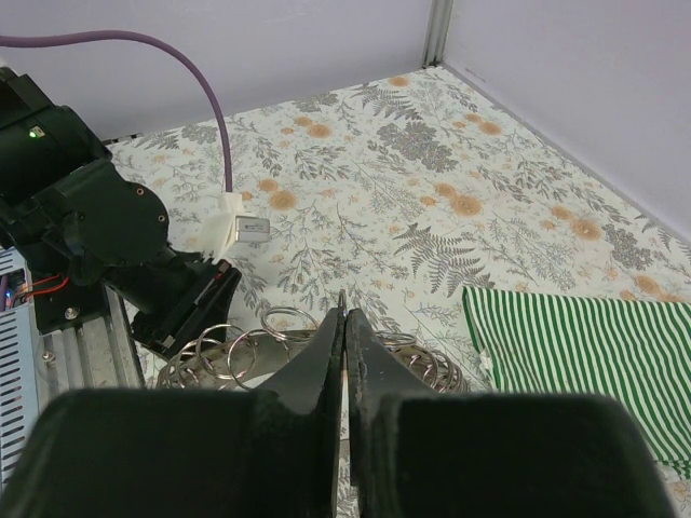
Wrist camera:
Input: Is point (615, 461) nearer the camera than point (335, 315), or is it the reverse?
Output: point (615, 461)
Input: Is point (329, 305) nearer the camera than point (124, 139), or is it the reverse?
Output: point (329, 305)
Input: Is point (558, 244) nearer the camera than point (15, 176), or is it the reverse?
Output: point (15, 176)
